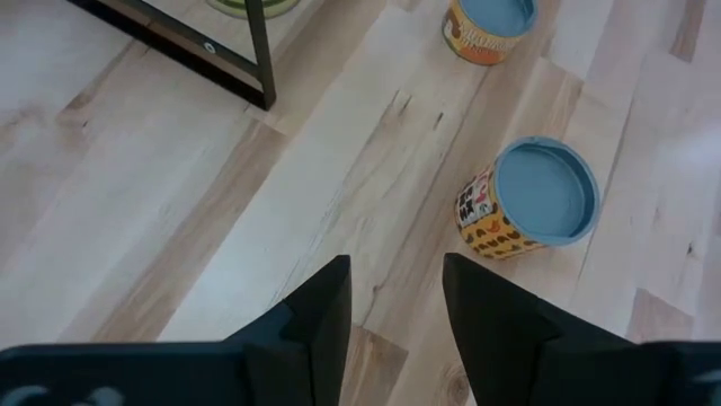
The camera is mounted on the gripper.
Q: lateral offset of the yellow can at (526, 203) from the end effector's fingertips. Tell me briefly.
=> From here, 80 mm right.
Is the yellow can at (526, 203) still farther away than 50 mm along the line the tool tip is pointing? Answer yes or no.
=> Yes.
